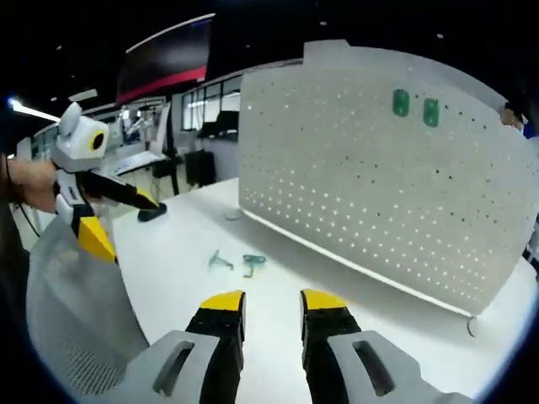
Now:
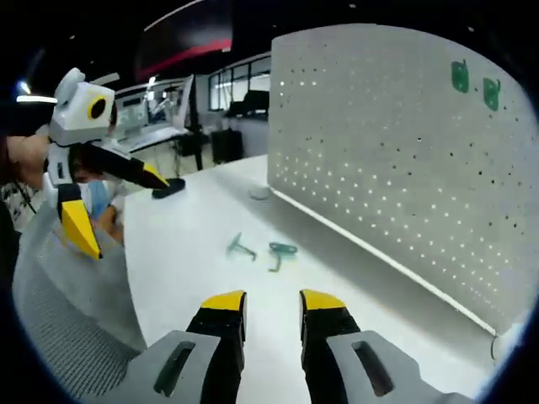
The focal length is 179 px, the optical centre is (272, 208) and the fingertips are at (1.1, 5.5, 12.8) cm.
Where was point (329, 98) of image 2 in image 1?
[290, 128]
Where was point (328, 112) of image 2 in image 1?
[288, 141]
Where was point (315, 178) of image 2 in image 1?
[278, 199]
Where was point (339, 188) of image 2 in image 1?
[299, 206]
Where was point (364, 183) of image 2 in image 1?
[320, 201]
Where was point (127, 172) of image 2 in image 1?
[122, 196]
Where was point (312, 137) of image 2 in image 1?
[275, 164]
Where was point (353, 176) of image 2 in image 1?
[310, 196]
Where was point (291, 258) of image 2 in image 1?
[261, 266]
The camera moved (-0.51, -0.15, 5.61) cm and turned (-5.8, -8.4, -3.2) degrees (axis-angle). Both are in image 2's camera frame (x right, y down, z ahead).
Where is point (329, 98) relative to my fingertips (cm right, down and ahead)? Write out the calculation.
In image 1: (290, 128)
Lens distortion: too large to triangulate
Depth by eye ≈ 23.6 cm
Right of the camera ≈ 9.1 cm
Down from the camera ≈ -17.5 cm
From the fingertips = (right, down, depth) - fingertips = (9.1, -17.5, 23.6) - (1.1, 5.5, 12.8) = (8.0, -23.0, 10.8) cm
Would the fingertips close on that exact spot? no
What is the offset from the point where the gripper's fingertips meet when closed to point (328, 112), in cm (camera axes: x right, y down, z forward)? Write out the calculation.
In image 1: (288, 141)
Lens distortion: too large to triangulate
Depth by eye ≈ 25.0 cm
Right of the camera ≈ 8.9 cm
Down from the camera ≈ -15.6 cm
From the fingertips = (right, down, depth) - fingertips = (8.9, -15.6, 25.0) - (1.1, 5.5, 12.8) = (7.8, -21.1, 12.2) cm
Would the fingertips close on that exact spot? no
